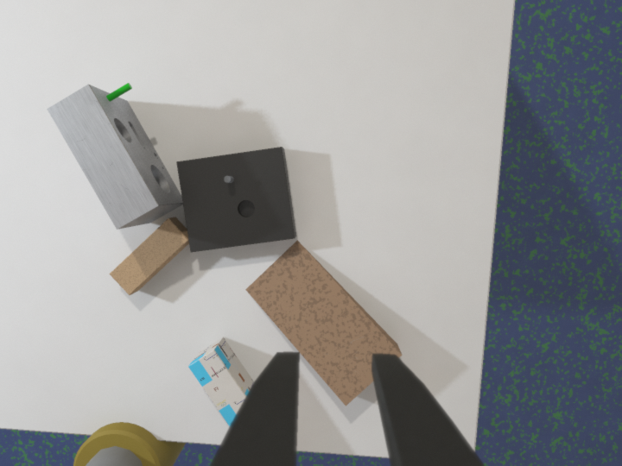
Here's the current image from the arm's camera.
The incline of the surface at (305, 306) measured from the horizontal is 14°.
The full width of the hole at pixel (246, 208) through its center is 1.6 centimetres.
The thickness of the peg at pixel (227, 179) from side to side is 0.6 centimetres.
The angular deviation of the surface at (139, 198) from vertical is 90°.
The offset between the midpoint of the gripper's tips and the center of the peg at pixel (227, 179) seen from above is 11.3 centimetres.
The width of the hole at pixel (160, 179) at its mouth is 3.0 centimetres.
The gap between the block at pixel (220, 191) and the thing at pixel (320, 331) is 0.4 centimetres.
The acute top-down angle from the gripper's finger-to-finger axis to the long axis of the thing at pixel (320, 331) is 45°.
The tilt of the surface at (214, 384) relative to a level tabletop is 0°.
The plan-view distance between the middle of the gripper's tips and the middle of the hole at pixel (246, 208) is 8.8 centimetres.
